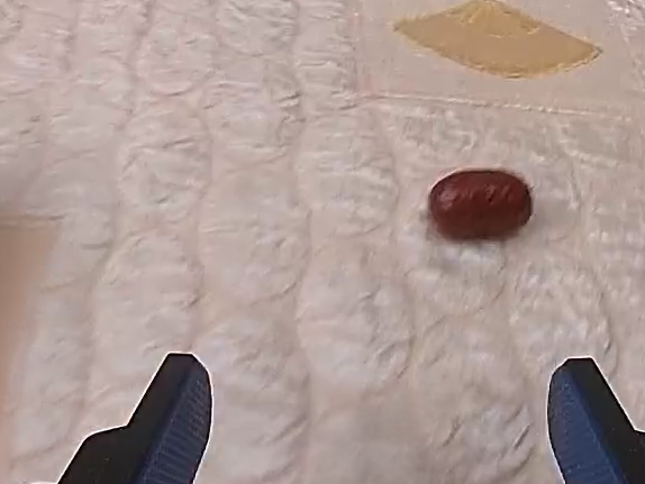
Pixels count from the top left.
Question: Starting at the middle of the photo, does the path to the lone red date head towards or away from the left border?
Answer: away from

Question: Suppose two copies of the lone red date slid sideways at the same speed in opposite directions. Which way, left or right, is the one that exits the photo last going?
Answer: left

